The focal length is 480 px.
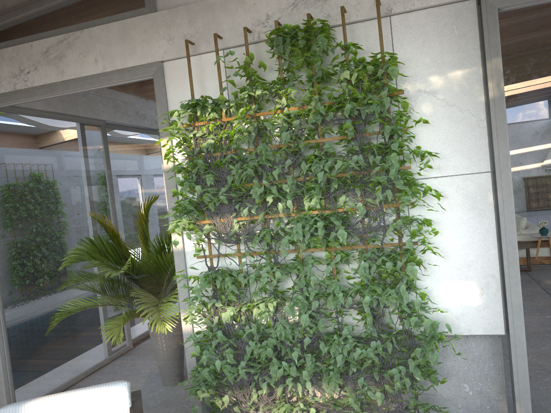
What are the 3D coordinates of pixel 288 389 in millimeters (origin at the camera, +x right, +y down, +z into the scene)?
(79, 1147, 2996)

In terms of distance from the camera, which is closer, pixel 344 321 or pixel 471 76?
pixel 471 76

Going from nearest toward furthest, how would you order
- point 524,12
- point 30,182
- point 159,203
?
point 524,12
point 159,203
point 30,182

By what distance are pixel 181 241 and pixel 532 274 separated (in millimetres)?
2185

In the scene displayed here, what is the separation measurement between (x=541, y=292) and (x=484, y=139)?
0.92 metres

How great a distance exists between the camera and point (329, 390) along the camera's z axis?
2.78 m

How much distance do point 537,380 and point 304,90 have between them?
214 centimetres

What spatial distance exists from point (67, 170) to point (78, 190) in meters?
0.18

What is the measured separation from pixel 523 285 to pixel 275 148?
163 cm

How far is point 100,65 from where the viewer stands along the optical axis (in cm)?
334

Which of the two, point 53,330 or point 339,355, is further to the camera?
point 53,330

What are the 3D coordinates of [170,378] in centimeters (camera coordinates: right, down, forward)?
(-76, 124, 343)

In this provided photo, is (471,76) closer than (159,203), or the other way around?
(471,76)

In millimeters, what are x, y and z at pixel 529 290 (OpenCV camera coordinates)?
(1436, 477, 2701)

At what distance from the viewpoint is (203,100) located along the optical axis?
297 centimetres

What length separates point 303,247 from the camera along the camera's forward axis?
2745 millimetres

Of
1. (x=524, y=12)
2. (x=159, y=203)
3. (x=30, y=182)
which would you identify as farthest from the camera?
(x=30, y=182)

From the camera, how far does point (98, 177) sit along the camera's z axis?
3484mm

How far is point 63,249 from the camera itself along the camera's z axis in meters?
3.62

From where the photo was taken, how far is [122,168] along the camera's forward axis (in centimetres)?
342

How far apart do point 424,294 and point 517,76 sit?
132 centimetres

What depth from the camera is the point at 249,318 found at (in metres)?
3.19

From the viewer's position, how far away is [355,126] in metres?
2.77
